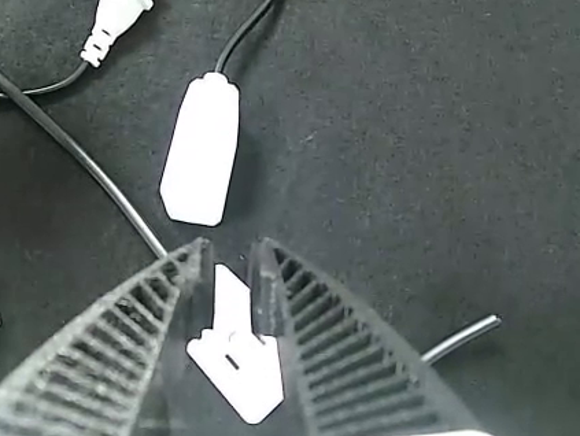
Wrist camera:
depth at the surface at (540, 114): 25.5cm
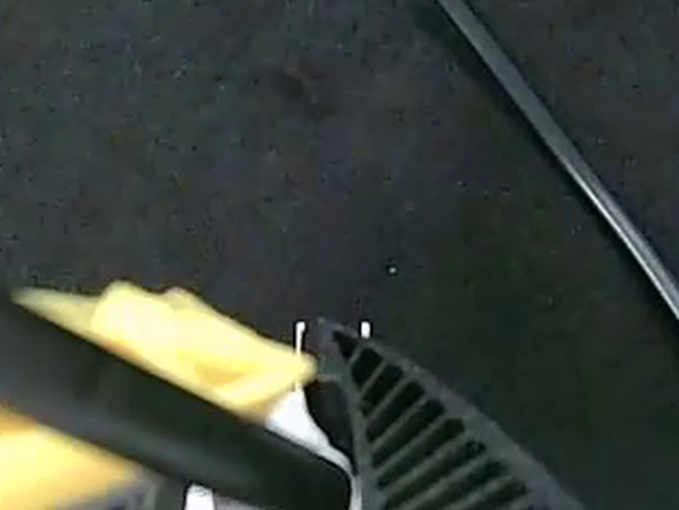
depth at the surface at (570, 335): 19.5cm
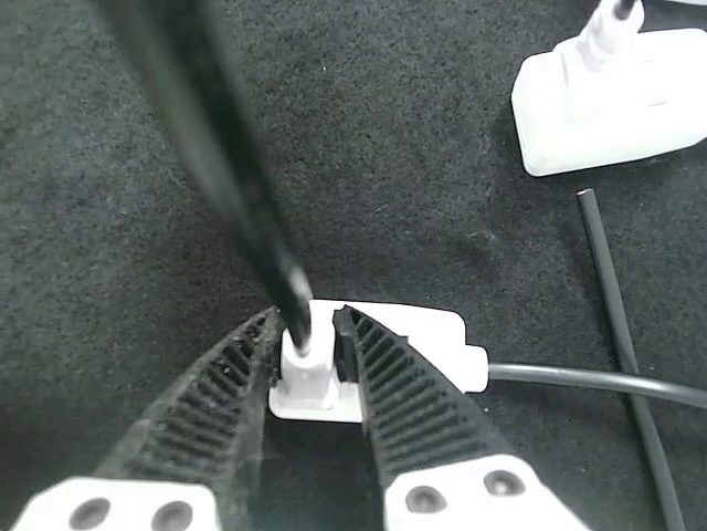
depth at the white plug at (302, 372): 11.6cm
